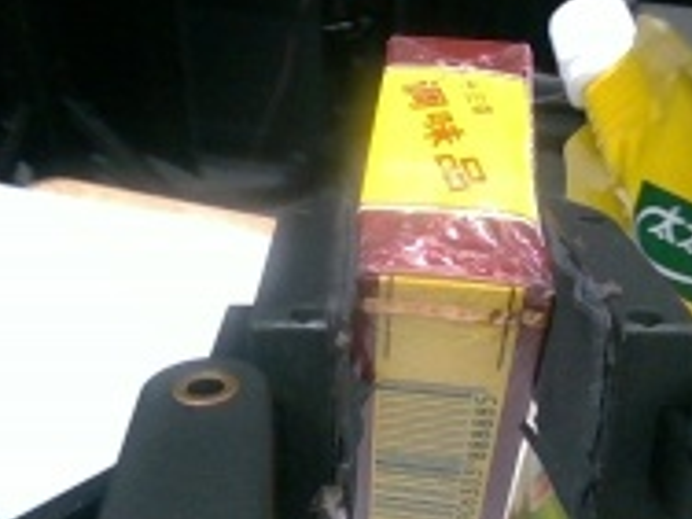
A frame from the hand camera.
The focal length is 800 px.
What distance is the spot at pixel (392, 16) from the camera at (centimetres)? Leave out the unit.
155.6
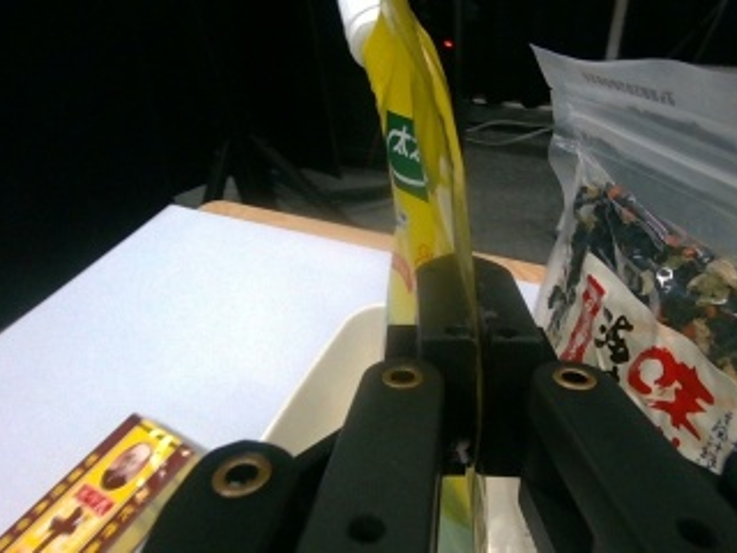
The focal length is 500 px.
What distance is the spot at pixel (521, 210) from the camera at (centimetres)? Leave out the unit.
157.3
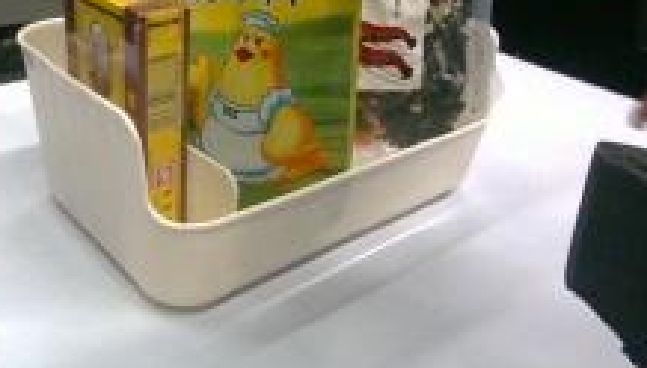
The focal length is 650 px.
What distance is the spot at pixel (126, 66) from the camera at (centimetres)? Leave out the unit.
23.6
